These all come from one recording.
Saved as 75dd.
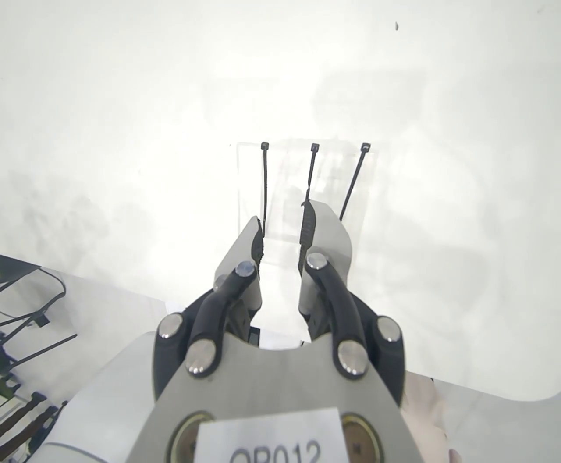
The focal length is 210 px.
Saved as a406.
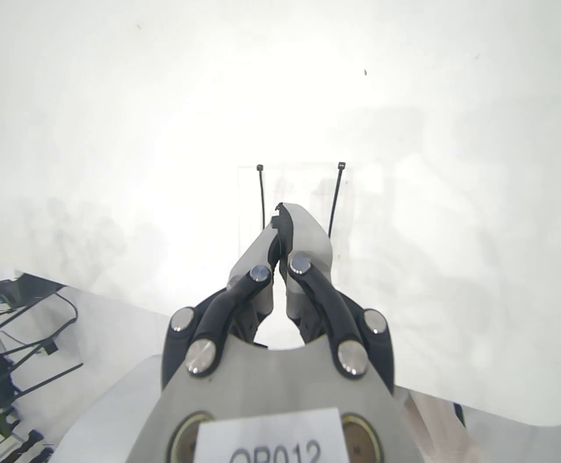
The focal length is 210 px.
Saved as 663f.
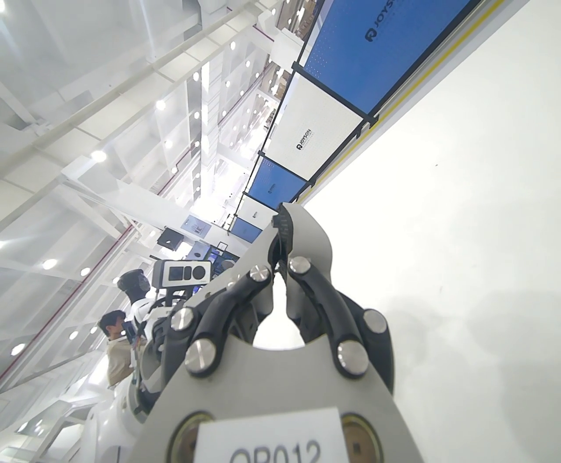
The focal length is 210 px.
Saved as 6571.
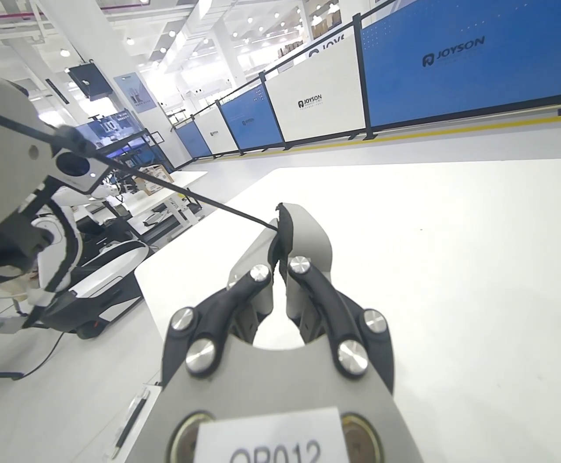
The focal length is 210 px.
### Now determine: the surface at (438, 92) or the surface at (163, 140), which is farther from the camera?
the surface at (163, 140)

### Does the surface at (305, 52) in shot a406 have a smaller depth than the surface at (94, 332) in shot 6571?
yes

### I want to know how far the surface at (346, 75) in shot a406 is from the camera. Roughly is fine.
16cm

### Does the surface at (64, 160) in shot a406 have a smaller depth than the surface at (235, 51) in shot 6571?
yes

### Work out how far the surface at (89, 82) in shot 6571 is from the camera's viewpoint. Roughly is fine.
404cm

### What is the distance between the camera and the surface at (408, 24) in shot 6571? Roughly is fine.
161cm

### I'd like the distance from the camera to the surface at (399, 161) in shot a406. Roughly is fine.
16cm

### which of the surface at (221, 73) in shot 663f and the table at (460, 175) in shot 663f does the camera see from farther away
the surface at (221, 73) in shot 663f

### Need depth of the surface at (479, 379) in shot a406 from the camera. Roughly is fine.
18cm

